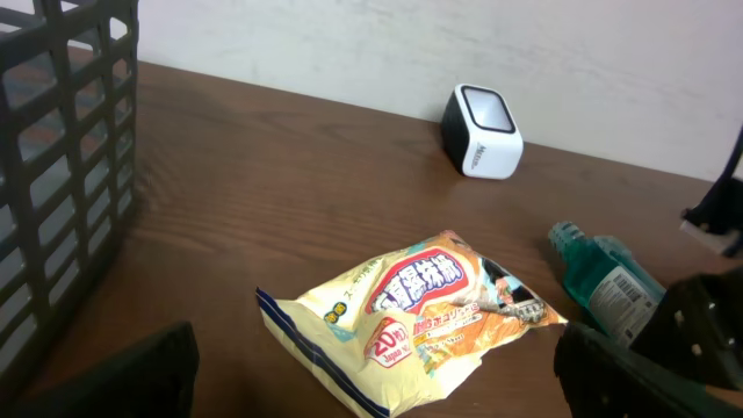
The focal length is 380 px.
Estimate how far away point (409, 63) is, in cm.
57.0
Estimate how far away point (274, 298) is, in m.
0.258
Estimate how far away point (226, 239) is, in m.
0.317
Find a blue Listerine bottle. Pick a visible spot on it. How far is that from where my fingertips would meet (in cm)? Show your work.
Where the fingertips would meet: at (370, 343), depth ~ 9.5 cm
Blue Listerine bottle: at (607, 282), depth ~ 33.6 cm
Ahead = object depth - fingertip depth = 33.6 - 9.5 = 24.1 cm
Right of the fingertips ~ 21.1 cm
Down from the fingertips ~ 3.2 cm
Total distance = sqrt(ahead**2 + right**2 + down**2) = sqrt(24.1**2 + 21.1**2 + 3.2**2) = 32.2 cm
